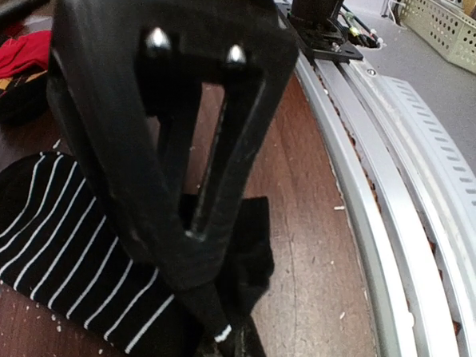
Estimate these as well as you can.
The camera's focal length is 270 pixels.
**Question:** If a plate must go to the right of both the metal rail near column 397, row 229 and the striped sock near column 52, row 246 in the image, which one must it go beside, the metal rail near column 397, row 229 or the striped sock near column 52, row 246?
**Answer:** the metal rail

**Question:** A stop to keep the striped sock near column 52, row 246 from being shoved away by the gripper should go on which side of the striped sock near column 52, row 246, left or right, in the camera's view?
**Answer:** left

